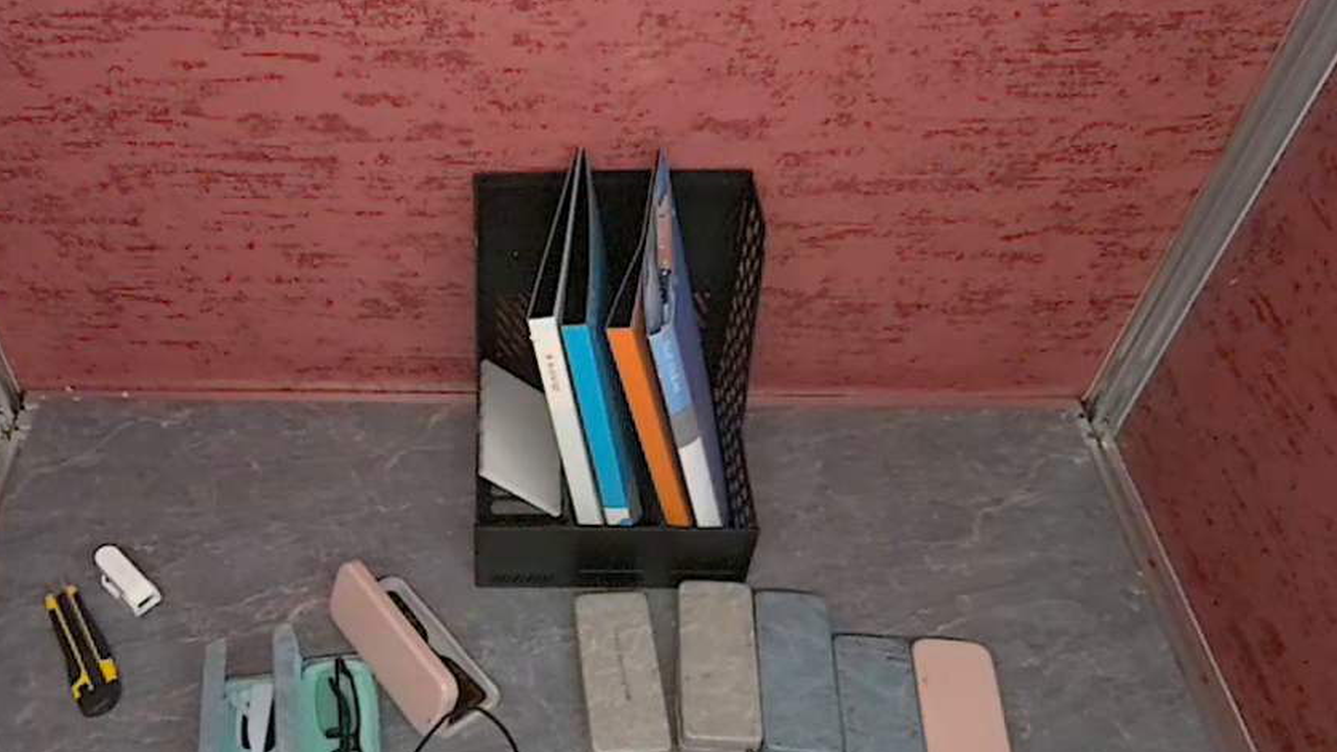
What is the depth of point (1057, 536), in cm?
112.9
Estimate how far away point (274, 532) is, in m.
1.119
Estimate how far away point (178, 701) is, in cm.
100.5
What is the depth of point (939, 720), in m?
0.964
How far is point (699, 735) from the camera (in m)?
0.961
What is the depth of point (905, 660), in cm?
100.2
